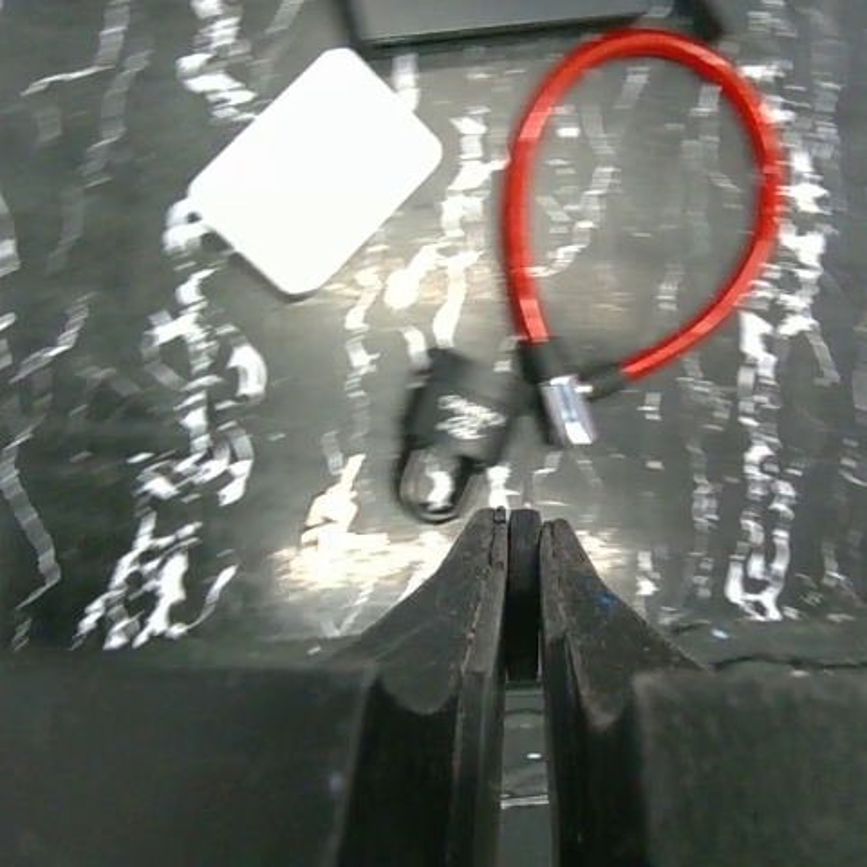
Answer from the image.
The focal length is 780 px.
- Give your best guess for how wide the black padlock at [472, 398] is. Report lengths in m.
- 0.053 m
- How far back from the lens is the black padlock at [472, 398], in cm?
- 39.7 cm
